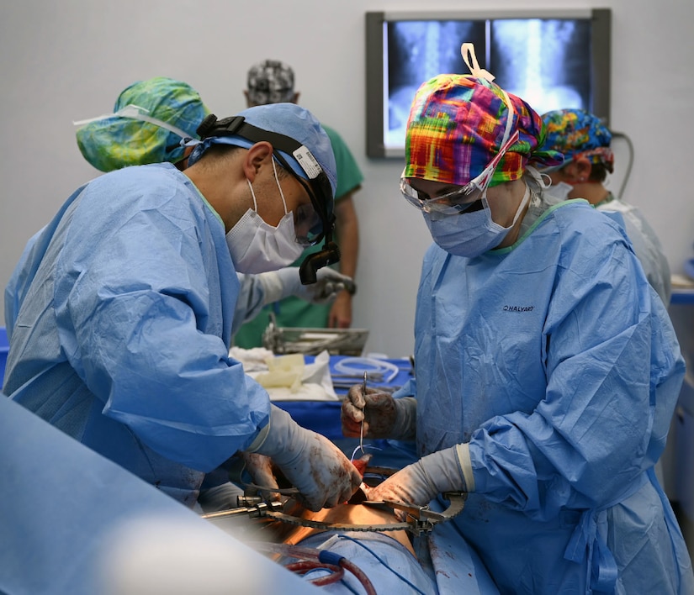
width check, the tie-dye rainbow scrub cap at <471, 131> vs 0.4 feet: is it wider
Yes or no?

yes

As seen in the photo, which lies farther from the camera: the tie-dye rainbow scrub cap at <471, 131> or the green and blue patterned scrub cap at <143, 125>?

the green and blue patterned scrub cap

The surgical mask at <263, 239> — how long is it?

0.6 feet

